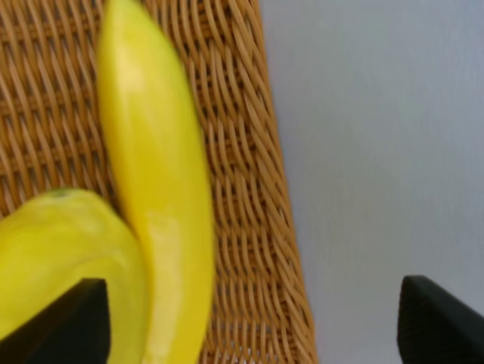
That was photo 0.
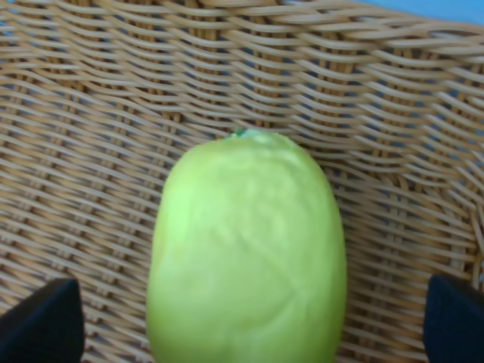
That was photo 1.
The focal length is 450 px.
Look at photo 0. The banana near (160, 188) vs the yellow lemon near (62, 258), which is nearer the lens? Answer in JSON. {"answer": "yellow lemon"}
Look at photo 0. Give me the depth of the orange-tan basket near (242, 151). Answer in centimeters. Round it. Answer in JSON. {"answer_cm": 18}
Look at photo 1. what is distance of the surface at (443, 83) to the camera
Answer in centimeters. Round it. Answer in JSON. {"answer_cm": 15}
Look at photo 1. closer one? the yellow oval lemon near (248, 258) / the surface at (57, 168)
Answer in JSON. {"answer": "yellow oval lemon near (248, 258)"}
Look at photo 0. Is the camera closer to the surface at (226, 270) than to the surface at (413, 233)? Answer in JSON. {"answer": false}
